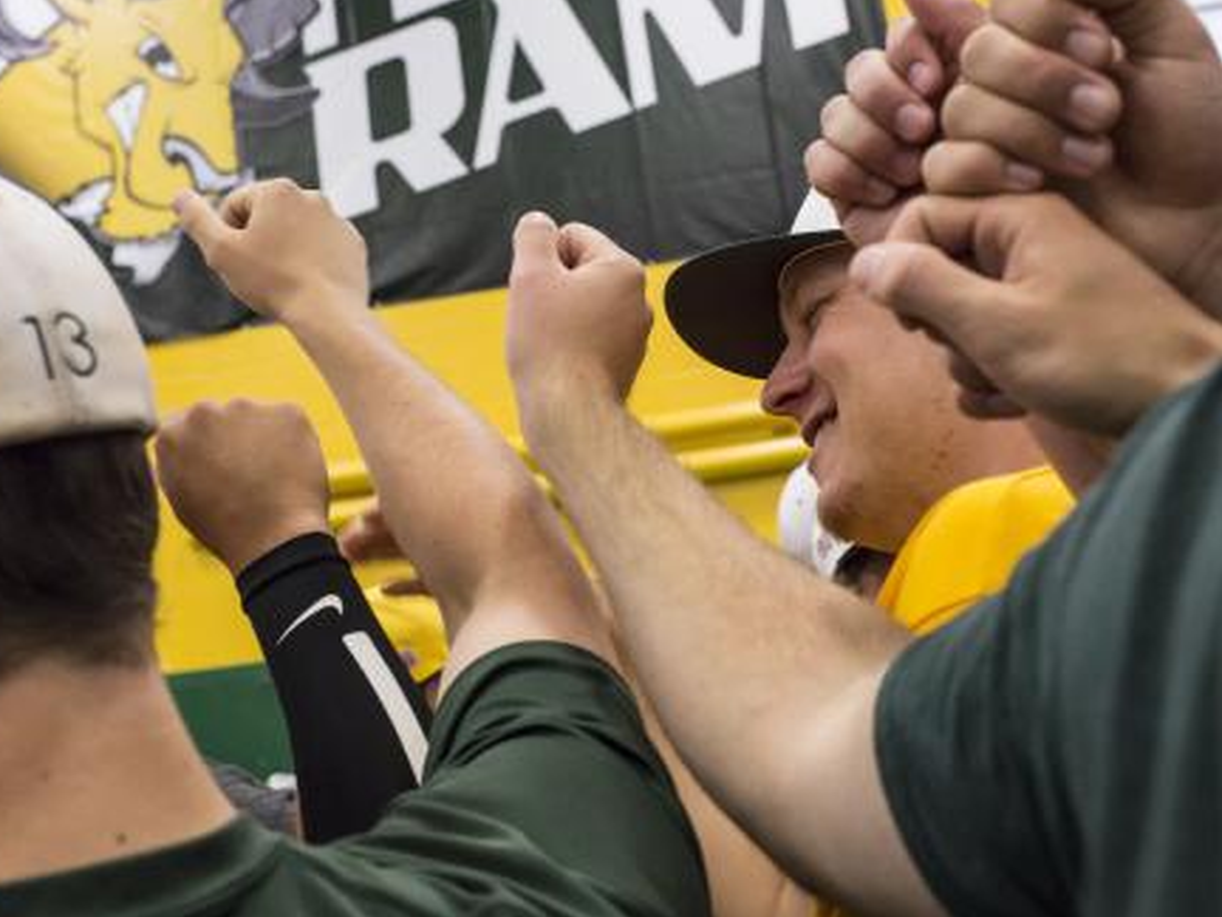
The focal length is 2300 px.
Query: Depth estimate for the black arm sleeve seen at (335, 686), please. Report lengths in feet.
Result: Roughly 4.8 ft.
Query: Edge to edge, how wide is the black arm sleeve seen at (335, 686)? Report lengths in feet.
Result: My estimate is 0.3 ft.
